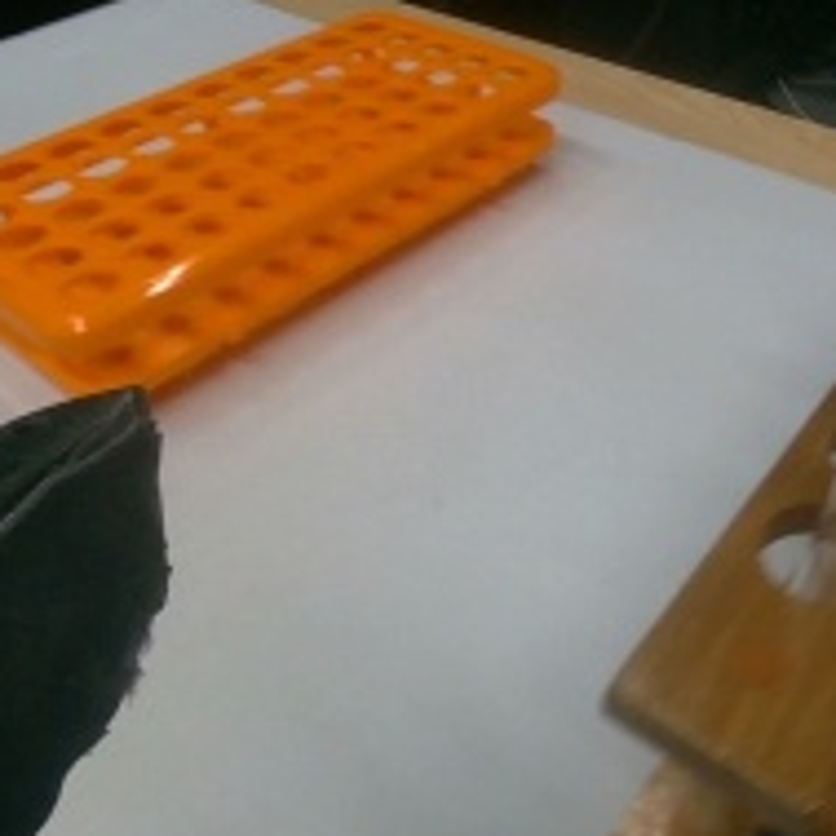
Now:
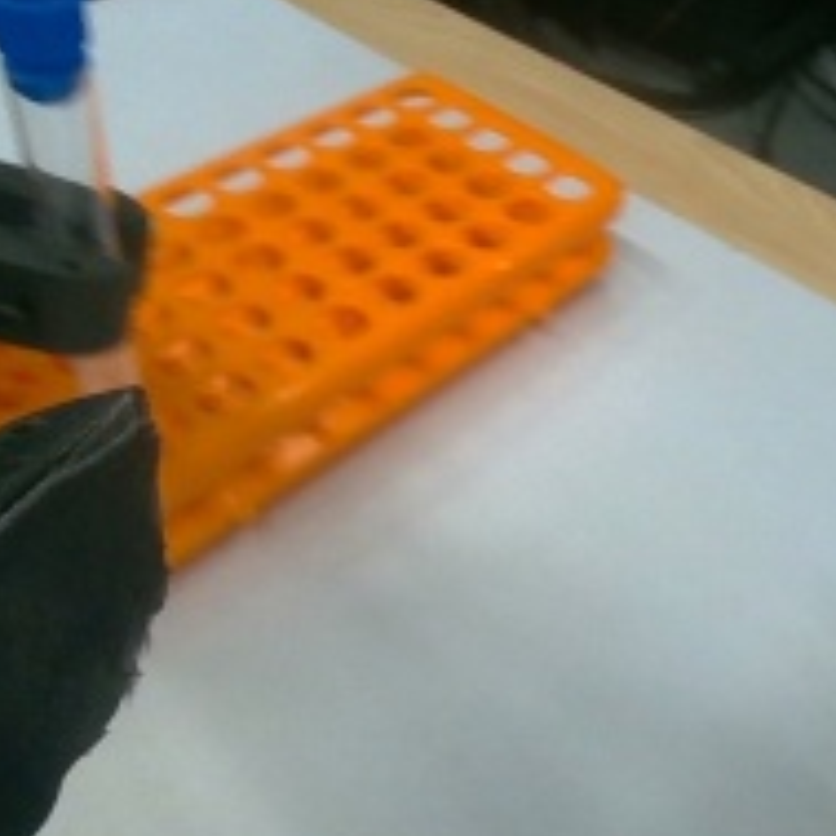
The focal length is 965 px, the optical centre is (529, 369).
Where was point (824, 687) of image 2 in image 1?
[770, 434]
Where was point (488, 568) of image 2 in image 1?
[458, 375]
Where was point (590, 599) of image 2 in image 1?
[552, 389]
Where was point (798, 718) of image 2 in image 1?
[747, 456]
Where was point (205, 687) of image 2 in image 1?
[205, 477]
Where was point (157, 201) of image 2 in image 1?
[142, 111]
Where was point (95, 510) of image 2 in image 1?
on the gripper
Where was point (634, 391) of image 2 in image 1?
[585, 243]
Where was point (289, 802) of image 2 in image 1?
[286, 550]
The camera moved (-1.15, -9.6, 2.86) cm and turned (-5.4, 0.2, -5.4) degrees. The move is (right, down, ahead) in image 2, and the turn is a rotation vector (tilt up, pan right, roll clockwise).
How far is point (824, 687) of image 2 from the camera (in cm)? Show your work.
In image 1: (770, 434)
Lens distortion: small
With the camera's turn undone = (770, 434) rotated by (5.4, -0.2, 5.4) degrees = (763, 365)
Parallax in y = 365 - 687 = -322 px
Pixels from centre = 365 - 369 = -4 px
Depth = (focal length * move down - pixels from centre * move ahead) / parallax = (965 * (-9.6) - (-4) * 2.86) / (-322) = (-9264 - (-11.44)) / (-322) = -9252.56 / (-322) = 28.7 cm
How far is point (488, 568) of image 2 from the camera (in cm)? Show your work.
In image 1: (458, 375)
Lens distortion: small
With the camera's turn undone = (458, 375) rotated by (5.4, -0.2, 5.4) degrees = (458, 277)
Parallax in y = 277 - 568 = -291 px
Pixels from centre = 277 - 369 = -92 px
Depth = (focal length * move down - pixels from centre * move ahead) / parallax = (965 * (-9.6) - (-92) * 2.86) / (-291) = (-9264 - (-263.12)) / (-291) = -9000.88 / (-291) = 30.9 cm
